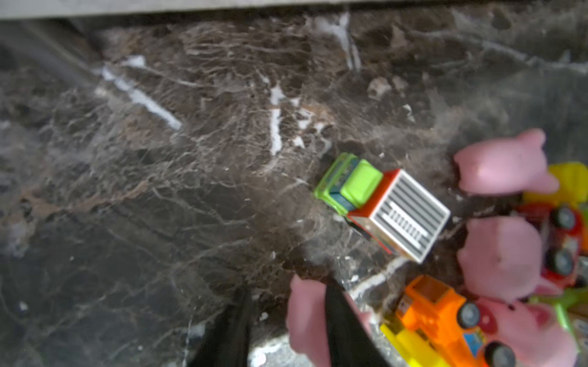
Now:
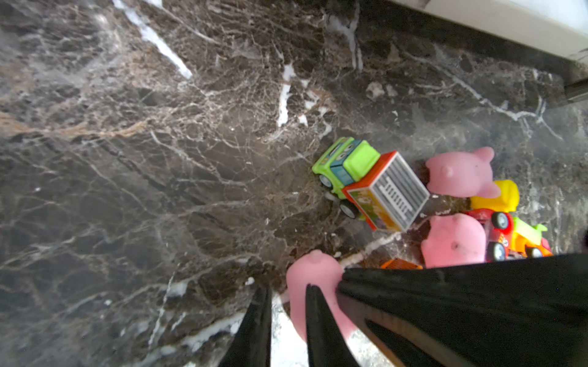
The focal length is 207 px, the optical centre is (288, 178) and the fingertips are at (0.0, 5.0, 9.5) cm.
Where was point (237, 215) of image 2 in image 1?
[243, 253]
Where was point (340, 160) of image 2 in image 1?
[338, 186]
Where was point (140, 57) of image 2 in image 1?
[133, 120]
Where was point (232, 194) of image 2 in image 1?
[236, 233]
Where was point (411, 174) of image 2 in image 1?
[422, 192]
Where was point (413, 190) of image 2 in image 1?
[426, 211]
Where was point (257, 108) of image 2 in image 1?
[248, 141]
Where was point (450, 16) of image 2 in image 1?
out of view
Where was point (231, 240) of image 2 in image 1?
[240, 279]
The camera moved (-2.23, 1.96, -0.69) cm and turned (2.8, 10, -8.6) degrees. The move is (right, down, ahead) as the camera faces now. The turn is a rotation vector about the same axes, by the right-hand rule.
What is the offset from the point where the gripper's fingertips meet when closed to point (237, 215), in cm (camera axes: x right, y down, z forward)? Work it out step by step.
Same point in image 1: (243, 253)
Lens distortion: small
With the camera's turn undone = (243, 253) rotated by (-2.8, -10, 8.6) degrees = (189, 259)
Shift in x = 189 - 237 = -48 px
Pixels from centre = 189 - 288 = -99 px
Depth = (focal length * move right - pixels from centre * move ahead) / shift = (207 * (-2.23) - (-99) * (-0.69)) / (-48) = (-461.61 - 68.31) / (-48) = -529.92 / (-48) = 11.0 cm
Right of the camera = (x - centre x) * depth / focal length = (237 - 288) * 11.0 / 207 = -2.7 cm
Down from the camera = (y - centre y) * depth / focal length = (215 - 178) * 11.0 / 207 = 2.0 cm
Offset = (right, down, depth) - fingertips = (-2.7, 2.0, 11.0) - (0.0, 5.0, 9.5) = (-2.7, -3.0, 1.5) cm
Is that point where the fingertips would close? no
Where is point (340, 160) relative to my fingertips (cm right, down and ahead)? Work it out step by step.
Same point in image 1: (338, 186)
Lens distortion: small
With the camera's turn undone = (338, 186) rotated by (-2.8, -10, 8.6) degrees = (299, 200)
Shift in x = 299 - 340 = -41 px
Pixels from centre = 299 - 288 = 11 px
Depth = (focal length * move right - pixels from centre * move ahead) / shift = (207 * (-2.23) - 11 * (-0.69)) / (-41) = (-461.61 - (-7.59)) / (-41) = -454.02 / (-41) = 11.1 cm
Right of the camera = (x - centre x) * depth / focal length = (340 - 288) * 11.1 / 207 = 2.8 cm
Down from the camera = (y - centre y) * depth / focal length = (160 - 178) * 11.1 / 207 = -1.0 cm
Offset = (right, down, depth) - fingertips = (2.8, -1.0, 11.1) - (0.0, 5.0, 9.5) = (2.8, -6.0, 1.6) cm
Is that point where the fingertips would close? no
